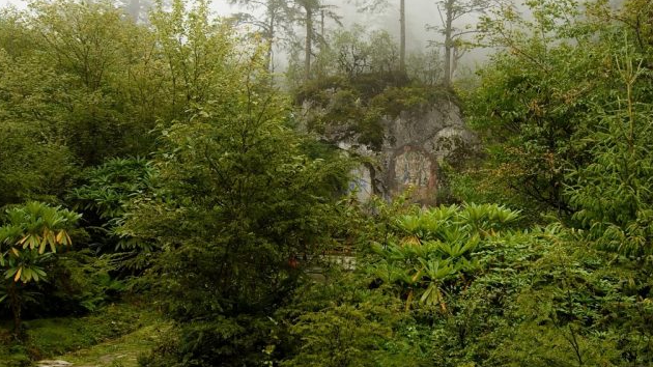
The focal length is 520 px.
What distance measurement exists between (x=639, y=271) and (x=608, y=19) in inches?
209

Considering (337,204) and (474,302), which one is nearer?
(474,302)

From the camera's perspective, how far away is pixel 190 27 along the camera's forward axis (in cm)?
1108

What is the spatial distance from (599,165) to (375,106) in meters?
12.9

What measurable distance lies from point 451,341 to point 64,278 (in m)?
6.20

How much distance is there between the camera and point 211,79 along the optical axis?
10.2 m

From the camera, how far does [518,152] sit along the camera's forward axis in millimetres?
7460

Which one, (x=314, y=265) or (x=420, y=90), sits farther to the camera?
(x=420, y=90)

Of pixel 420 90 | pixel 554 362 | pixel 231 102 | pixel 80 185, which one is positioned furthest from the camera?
pixel 420 90

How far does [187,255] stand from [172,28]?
8.40 metres

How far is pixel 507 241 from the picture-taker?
5117 millimetres

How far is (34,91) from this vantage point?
9468mm

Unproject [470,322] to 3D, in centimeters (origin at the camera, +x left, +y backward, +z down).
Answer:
(-98, -364, 96)

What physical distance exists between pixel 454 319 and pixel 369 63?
16.9 meters

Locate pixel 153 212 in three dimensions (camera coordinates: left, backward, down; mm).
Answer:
(1361, -4049, 224)

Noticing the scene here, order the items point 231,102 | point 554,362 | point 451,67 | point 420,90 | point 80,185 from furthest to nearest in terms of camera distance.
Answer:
point 451,67 → point 420,90 → point 80,185 → point 231,102 → point 554,362

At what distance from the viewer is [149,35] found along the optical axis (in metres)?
12.2

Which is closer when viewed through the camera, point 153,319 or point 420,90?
point 153,319

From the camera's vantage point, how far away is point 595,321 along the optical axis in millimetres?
3119

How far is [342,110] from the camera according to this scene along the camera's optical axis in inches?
681

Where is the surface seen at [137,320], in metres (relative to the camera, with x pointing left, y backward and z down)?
(2.84, -7.68, 2.05)

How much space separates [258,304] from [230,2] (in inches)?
718

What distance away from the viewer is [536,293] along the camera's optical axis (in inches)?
120
